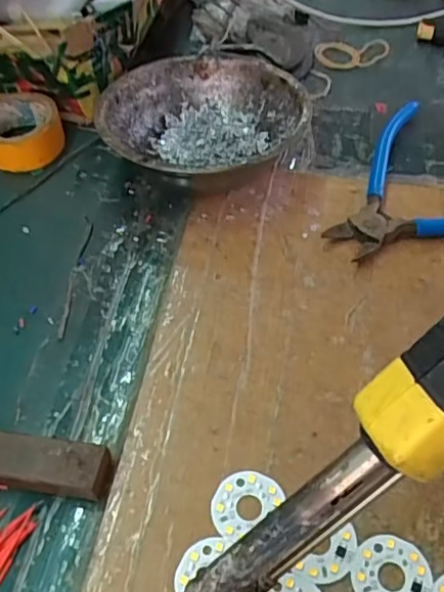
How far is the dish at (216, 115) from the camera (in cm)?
38.0
